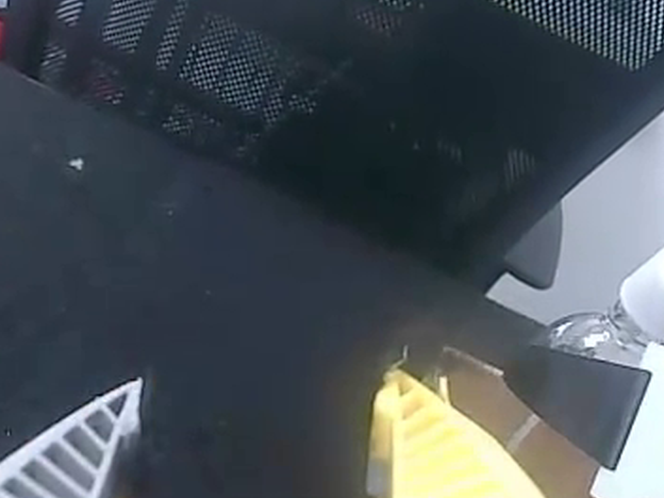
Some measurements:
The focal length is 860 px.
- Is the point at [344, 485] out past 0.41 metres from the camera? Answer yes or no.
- no
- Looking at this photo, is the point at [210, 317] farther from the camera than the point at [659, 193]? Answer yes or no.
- no
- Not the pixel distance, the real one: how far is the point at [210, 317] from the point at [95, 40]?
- 0.344 metres
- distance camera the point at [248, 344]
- 0.339 metres
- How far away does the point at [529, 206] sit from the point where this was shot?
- 0.616 metres
